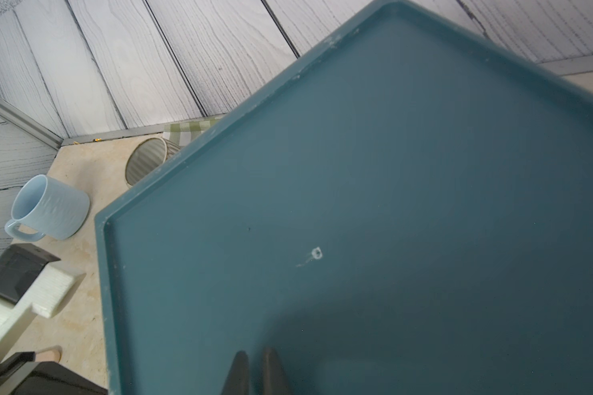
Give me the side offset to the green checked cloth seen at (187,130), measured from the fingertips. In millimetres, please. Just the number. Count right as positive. -133
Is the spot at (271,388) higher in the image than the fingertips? no
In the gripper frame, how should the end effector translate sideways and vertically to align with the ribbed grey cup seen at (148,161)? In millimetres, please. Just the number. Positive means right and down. -181, +52
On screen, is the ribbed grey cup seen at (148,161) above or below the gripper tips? above
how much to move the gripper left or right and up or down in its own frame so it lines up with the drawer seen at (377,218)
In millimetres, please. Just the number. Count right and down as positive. +40, -34
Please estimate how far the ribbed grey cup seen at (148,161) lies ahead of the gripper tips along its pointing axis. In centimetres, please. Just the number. 32.9
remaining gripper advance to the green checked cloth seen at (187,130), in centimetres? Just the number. 39.5
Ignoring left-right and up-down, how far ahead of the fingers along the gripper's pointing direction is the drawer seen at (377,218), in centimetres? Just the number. 2.9
